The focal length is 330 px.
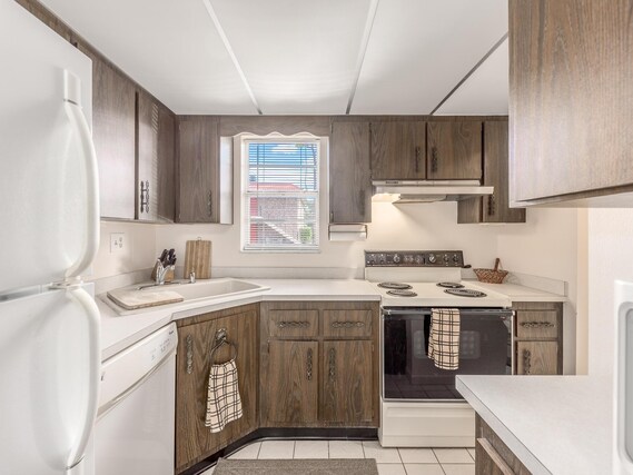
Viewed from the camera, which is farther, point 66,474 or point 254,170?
point 254,170

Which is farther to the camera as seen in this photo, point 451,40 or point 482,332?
point 482,332

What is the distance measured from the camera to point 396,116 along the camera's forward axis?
255 cm

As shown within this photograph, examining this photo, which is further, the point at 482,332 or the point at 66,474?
the point at 482,332

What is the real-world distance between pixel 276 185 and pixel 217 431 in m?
1.89

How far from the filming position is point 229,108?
2.38 meters

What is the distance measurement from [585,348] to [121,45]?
10.6 ft

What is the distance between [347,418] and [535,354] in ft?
4.32

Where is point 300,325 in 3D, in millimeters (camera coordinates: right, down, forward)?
(-104, 575, 2153)

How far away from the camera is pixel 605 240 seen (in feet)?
3.56

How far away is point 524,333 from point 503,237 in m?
0.92

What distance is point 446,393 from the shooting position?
209 centimetres

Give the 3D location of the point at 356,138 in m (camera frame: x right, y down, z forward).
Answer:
(0.31, -0.77, 2.56)

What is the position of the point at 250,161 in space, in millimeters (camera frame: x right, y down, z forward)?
(-580, -666, 2886)

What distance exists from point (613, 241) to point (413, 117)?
1788mm

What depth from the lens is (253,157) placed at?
2.88m

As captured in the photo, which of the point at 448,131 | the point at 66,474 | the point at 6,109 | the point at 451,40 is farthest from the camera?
the point at 448,131

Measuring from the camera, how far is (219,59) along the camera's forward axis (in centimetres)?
172

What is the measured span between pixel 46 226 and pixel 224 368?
1.53 metres

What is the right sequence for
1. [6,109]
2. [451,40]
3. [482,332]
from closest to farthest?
[6,109] → [451,40] → [482,332]

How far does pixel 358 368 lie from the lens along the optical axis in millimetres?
2143

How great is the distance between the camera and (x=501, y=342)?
2.11 metres

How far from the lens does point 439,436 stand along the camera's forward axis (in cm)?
208
